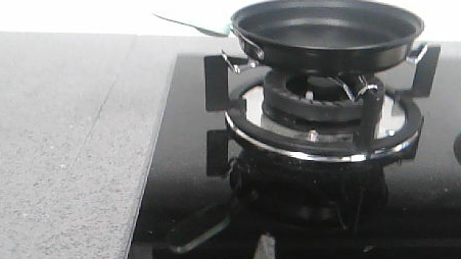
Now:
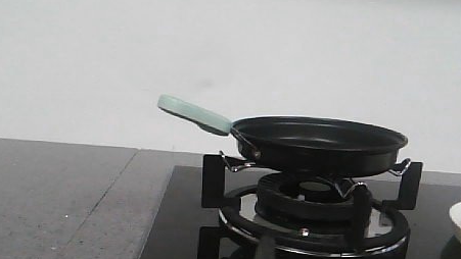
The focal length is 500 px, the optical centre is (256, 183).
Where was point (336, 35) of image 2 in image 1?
out of view
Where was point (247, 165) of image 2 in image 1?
[251, 65]
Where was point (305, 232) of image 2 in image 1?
[313, 136]
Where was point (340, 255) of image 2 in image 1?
[349, 158]
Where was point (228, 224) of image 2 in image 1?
[235, 128]
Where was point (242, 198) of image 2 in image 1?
[248, 96]
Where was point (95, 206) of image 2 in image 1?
[99, 112]
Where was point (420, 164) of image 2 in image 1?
[438, 49]
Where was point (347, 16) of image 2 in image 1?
out of view
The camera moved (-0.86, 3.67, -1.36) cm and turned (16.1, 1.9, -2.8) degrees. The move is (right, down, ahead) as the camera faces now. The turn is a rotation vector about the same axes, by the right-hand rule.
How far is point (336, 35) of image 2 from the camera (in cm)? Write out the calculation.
Match in image 1: out of view, so can't triangulate
Estimated depth ≈ 69.4 cm
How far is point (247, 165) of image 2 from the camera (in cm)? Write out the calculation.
Match in image 1: (251, 65)
Lens distortion: small
Corrected for the turn = (251, 65) rotated by (-16.1, -1.9, 2.8) degrees = (237, 207)
Disparity in y = 207 - 165 = 42 px
Pixels from centre = 207 - 183 = 24 px
Depth = (focal length × move down - pixels from centre × move ahead) / disparity = (500 × 3.67 - 24 × (-1.36)) / 42 = (1835 - (-32.64)) / 42 = 1867.64 / 42 = 44.5 cm
